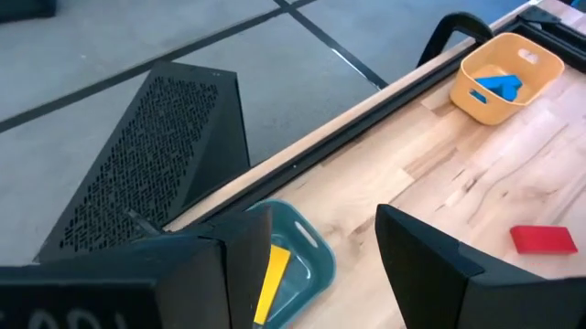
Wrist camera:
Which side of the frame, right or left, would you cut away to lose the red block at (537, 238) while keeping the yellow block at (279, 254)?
right
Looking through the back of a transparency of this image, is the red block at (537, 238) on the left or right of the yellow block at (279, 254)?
left
